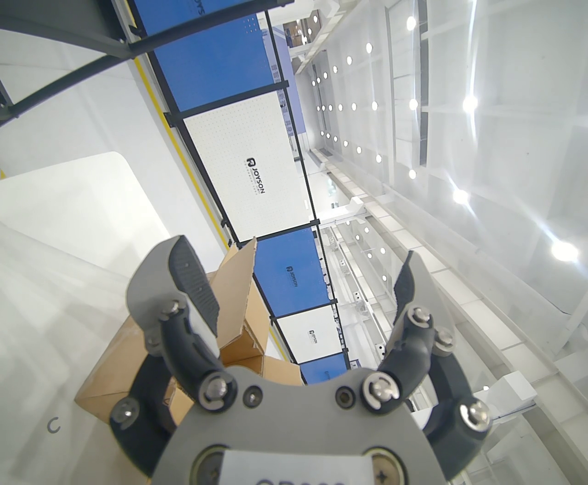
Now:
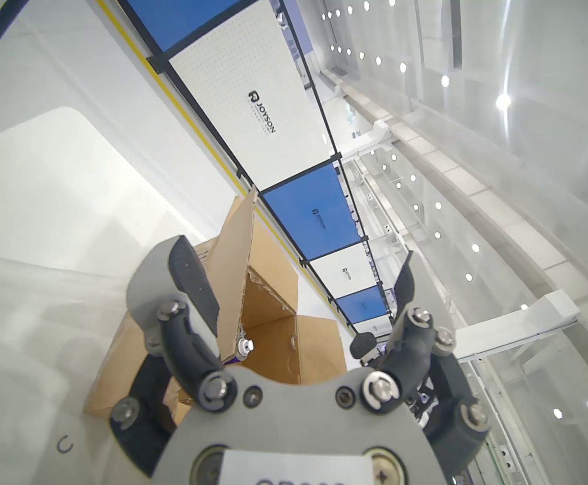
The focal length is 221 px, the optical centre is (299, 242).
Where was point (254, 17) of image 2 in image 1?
[263, 103]
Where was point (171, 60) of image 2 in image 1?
[185, 120]
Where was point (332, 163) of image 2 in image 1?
[311, 227]
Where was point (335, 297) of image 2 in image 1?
[298, 362]
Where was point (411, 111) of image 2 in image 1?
[383, 194]
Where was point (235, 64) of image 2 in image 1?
[240, 134]
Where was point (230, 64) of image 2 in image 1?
[236, 134]
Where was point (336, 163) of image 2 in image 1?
[314, 228]
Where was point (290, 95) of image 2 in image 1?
[282, 166]
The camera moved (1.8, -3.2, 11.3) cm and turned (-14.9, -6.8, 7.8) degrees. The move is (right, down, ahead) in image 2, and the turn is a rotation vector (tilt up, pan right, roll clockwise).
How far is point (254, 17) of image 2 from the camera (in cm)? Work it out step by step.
In image 1: (263, 103)
Lens distortion: too large to triangulate
Depth ≈ 156.8 cm
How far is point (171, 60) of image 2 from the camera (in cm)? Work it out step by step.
In image 1: (185, 120)
Lens distortion: too large to triangulate
Depth ≈ 169.8 cm
